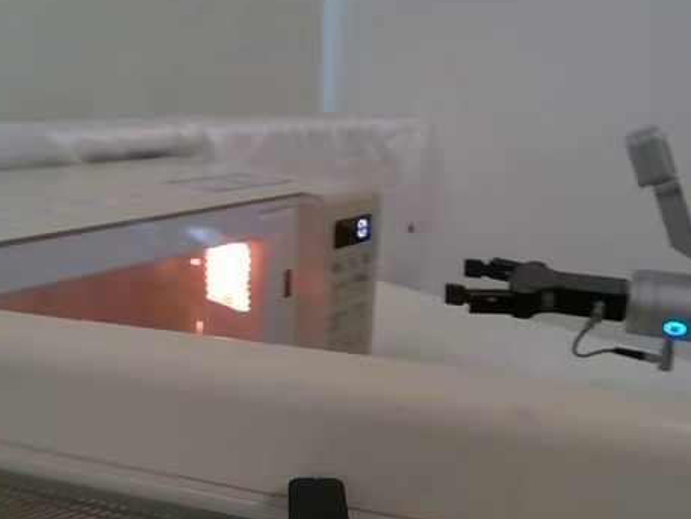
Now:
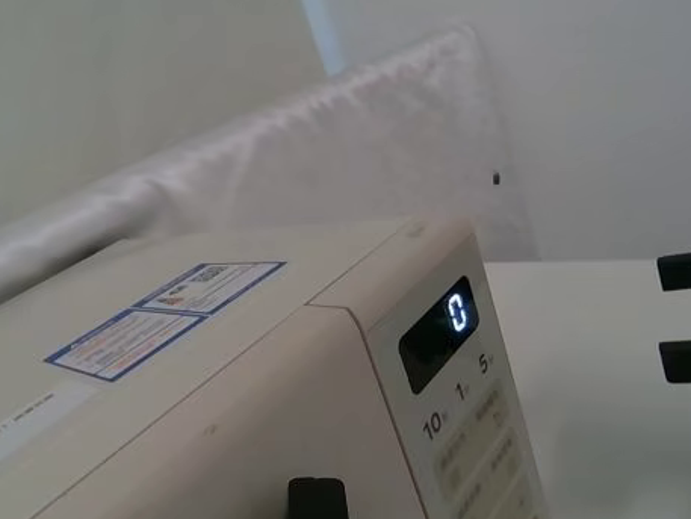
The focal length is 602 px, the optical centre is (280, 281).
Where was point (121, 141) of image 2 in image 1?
[175, 100]
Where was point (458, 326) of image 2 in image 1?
[360, 234]
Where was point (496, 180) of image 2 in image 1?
[410, 229]
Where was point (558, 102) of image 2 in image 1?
[468, 191]
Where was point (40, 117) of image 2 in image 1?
[134, 62]
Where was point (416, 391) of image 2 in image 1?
[335, 247]
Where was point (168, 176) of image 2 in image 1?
[211, 131]
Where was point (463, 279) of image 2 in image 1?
[369, 215]
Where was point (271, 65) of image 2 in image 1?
[285, 90]
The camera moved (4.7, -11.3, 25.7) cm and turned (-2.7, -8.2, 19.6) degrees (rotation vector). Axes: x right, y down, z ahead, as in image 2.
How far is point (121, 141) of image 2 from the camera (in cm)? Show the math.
In image 1: (175, 100)
Lens distortion: small
Without the rotation = (175, 100) rotated by (2.7, 8.2, -19.6) degrees = (201, 105)
Parallax in x = 201 − 121 = 80 px
Pixels from centre = 201 − 280 = -79 px
Depth = (focal length × move right − pixels from centre × move ahead) ÷ parallax = (602 × 4.7 − (-79) × 25.7) ÷ 80 = (2829.4 − (-2030.3)) ÷ 80 = 4859.7 ÷ 80 = 60.7 cm
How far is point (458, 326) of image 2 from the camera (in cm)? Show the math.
In image 1: (360, 234)
Lens distortion: small
Without the rotation = (360, 234) rotated by (2.7, 8.2, -19.6) degrees = (423, 164)
Parallax in y = 164 − 326 = -162 px
Pixels from centre = 164 − 281 = -117 px
Depth = (focal length × move down − pixels from centre × move ahead) ÷ parallax = (602 × (-11.3) − (-117) × 25.7) ÷ (-162) = (-6802.6 − (-3006.9)) ÷ (-162) = -3795.7 ÷ (-162) = 23.4 cm
